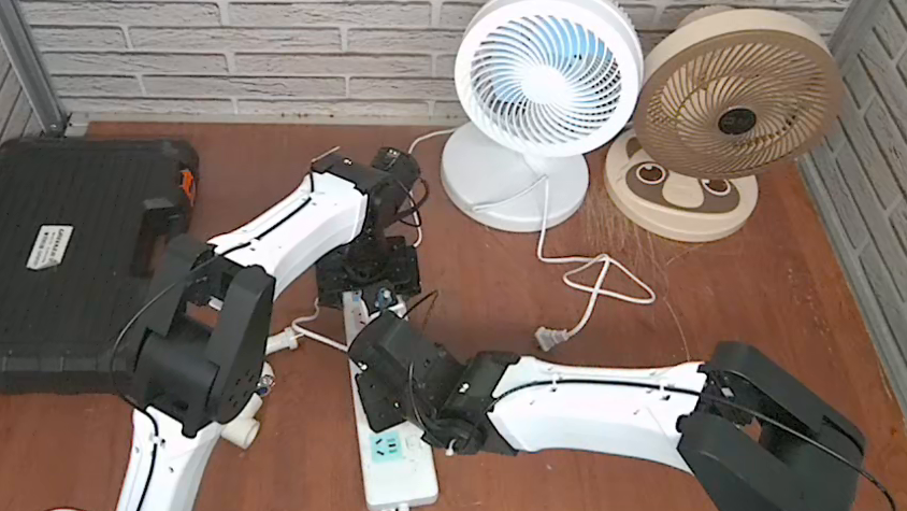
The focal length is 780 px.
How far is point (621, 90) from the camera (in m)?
0.900
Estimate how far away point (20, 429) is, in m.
0.919
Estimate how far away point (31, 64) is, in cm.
114.3
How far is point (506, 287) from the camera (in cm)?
104.4
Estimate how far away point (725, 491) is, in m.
0.487
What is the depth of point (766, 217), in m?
1.115
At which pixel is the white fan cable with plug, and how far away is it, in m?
(596, 277), 0.928 m
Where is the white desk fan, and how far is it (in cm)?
(546, 72), 90.5 cm
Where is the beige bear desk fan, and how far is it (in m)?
(728, 97), 0.919 m
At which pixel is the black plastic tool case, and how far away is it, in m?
(60, 250), 0.981 m
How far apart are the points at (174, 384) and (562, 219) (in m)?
0.665
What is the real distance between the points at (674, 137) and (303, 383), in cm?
55.3
